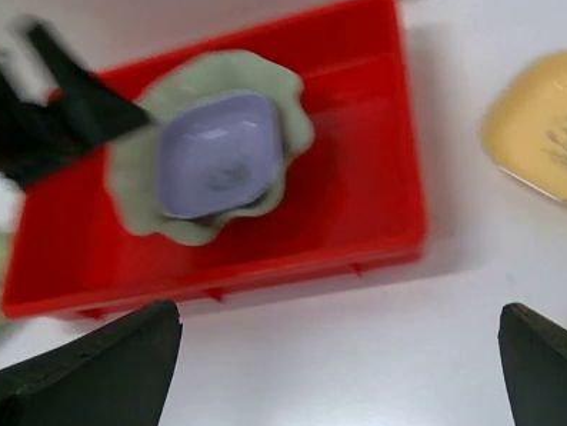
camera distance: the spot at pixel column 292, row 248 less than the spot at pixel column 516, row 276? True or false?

False.

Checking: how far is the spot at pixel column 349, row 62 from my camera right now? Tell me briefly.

Maybe 63.9 centimetres.

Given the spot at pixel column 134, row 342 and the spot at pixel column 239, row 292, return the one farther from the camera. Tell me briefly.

I think the spot at pixel column 239, row 292.

